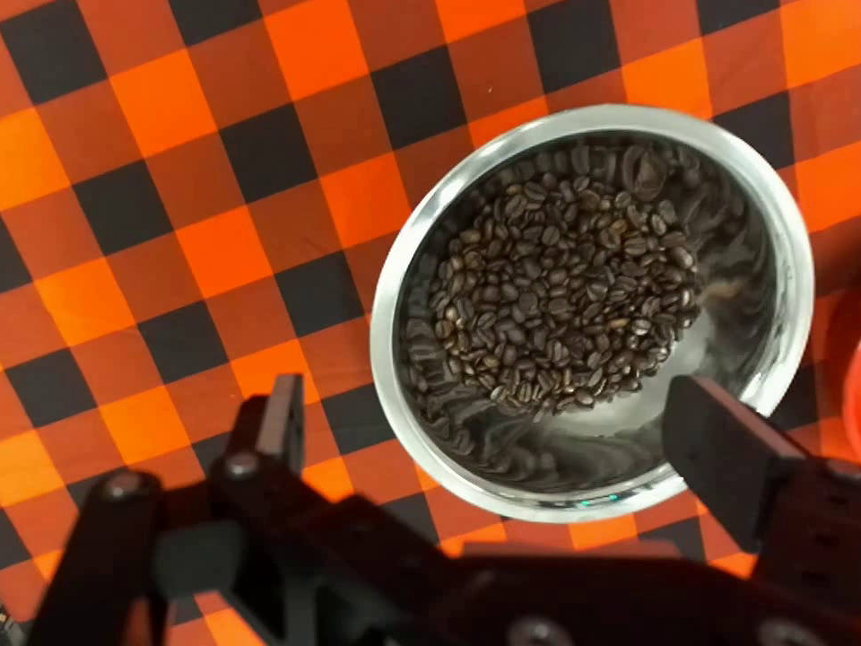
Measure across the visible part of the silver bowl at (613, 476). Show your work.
Actual size ≈ 19.8 cm
Edges: (417, 462), (761, 158)
Size in the image = sqrt((761 - 417)^2 + (462 - 158)^2) = 459 px
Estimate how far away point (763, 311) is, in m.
0.305
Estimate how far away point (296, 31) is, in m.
0.315
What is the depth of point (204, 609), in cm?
42.7
